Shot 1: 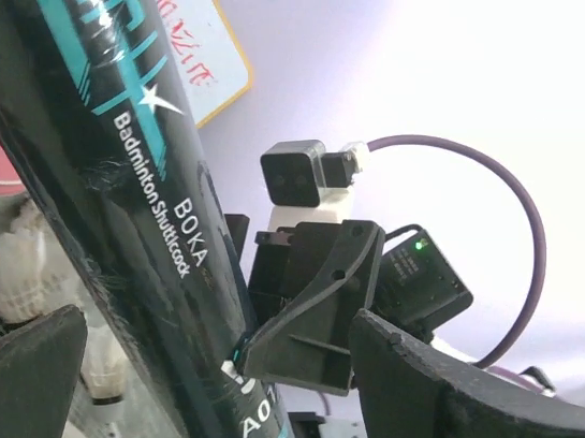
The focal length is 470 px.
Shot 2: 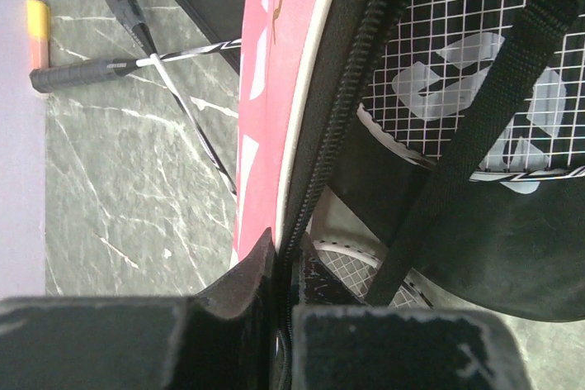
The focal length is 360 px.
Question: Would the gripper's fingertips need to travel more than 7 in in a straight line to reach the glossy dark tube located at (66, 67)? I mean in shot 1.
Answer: no

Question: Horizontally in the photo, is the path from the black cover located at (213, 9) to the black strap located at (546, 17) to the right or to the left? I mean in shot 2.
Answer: right

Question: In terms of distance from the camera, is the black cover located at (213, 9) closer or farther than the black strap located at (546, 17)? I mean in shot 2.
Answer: farther

